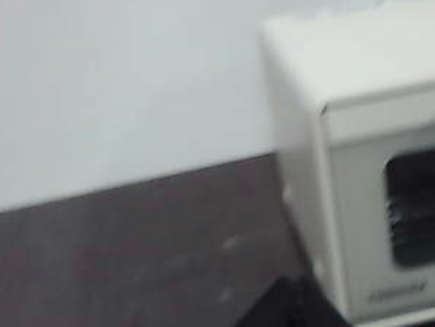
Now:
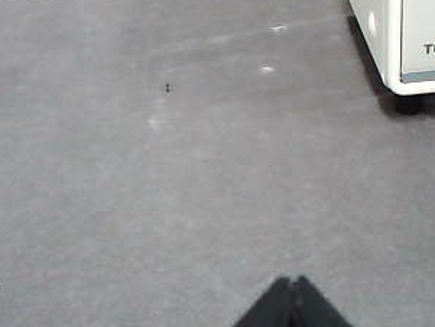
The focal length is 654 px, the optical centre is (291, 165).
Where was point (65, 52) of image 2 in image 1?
[30, 290]
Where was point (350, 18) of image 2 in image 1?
[295, 223]
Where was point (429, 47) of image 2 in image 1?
[373, 295]
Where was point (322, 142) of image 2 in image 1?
out of view
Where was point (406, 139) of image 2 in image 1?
out of view
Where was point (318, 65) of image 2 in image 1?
hidden
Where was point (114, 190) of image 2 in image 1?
out of view
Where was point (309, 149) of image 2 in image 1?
out of view
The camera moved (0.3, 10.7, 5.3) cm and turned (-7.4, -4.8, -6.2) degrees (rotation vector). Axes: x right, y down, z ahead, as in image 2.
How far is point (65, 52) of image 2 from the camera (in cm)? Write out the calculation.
Match in image 1: (30, 290)
Lens distortion: small
With the camera's turn undone = (30, 290) rotated by (7.4, 4.8, 6.2) degrees = (88, 177)
Disparity in y = 177 - 52 = 125 px
Pixels from centre = 177 - 165 = 12 px
Depth = (focal length * move down - pixels from centre * move ahead) / disparity = (654 * 10.7 - 12 * 5.3) / 125 = (6997.8 - 63.6) / 125 = 6934.2 / 125 = 55.5 cm
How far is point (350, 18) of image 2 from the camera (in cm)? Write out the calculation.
Match in image 1: (295, 223)
Lens distortion: small
With the camera's turn undone = (295, 223) rotated by (7.4, 4.8, 6.2) degrees = (348, 142)
Disparity in y = 142 - 18 = 124 px
Pixels from centre = 142 - 165 = -23 px
Depth = (focal length * move down - pixels from centre * move ahead) / disparity = (654 * 10.7 - (-23) * 5.3) / 124 = (6997.8 - (-121.9)) / 124 = 7119.7 / 124 = 57.4 cm
